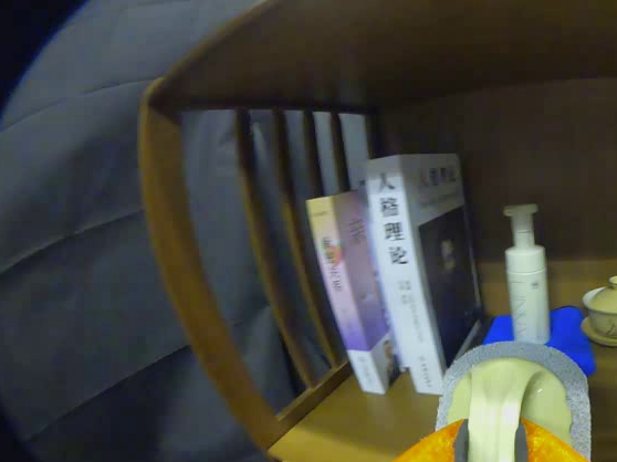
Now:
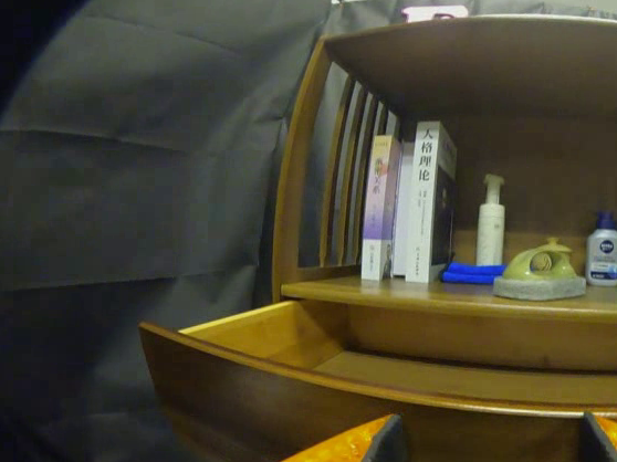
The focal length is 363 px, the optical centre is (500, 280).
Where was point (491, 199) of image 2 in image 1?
[521, 240]
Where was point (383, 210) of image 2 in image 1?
[357, 310]
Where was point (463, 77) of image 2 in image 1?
[417, 53]
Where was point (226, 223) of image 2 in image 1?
[226, 271]
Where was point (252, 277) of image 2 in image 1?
[275, 320]
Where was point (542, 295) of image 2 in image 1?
out of view
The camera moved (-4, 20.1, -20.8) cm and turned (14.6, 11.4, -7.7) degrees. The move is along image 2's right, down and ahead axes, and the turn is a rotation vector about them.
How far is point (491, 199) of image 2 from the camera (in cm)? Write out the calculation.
In image 1: (521, 240)
Lens distortion: too large to triangulate
Depth by eye ≈ 58.7 cm
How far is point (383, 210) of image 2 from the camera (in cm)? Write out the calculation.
In image 1: (357, 310)
Lens distortion: too large to triangulate
Depth by eye ≈ 48.6 cm
